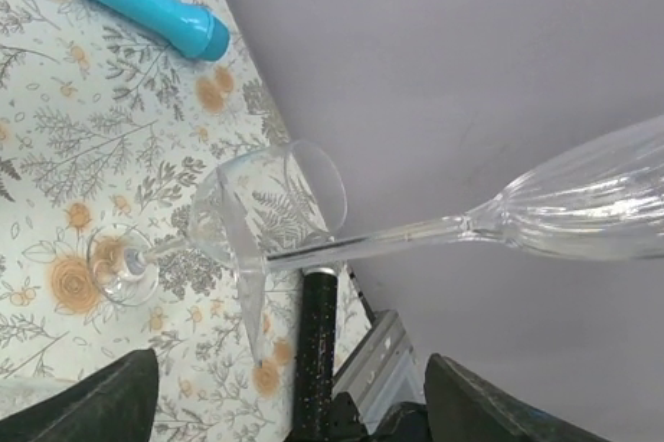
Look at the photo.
How far off are the gripper fingertips from the patterned cloth located at <22, 120> (cm)?
Roughly 37cm
